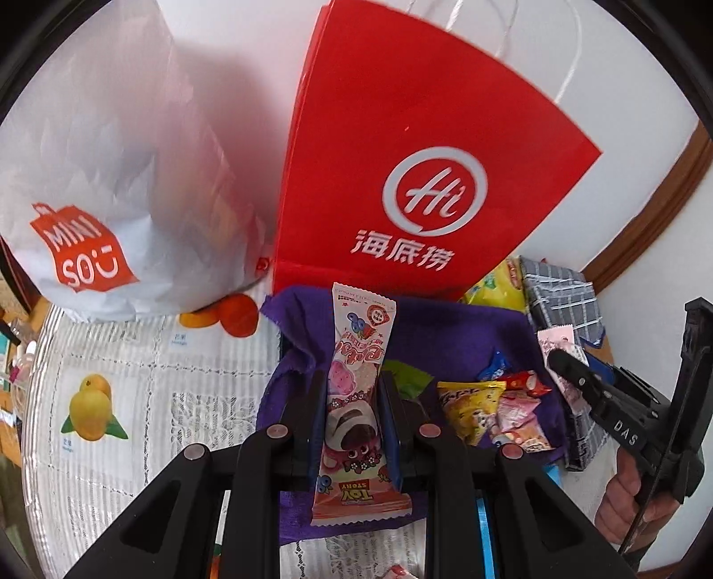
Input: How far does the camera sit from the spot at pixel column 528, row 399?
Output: The depth is 22.3 centimetres.
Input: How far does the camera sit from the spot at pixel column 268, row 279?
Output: The depth is 29.0 centimetres.
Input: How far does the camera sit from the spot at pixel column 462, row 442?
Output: The depth is 7.0 centimetres.
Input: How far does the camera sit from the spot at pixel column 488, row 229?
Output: The depth is 21.6 centimetres.
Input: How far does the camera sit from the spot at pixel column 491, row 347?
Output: The depth is 31.7 centimetres.
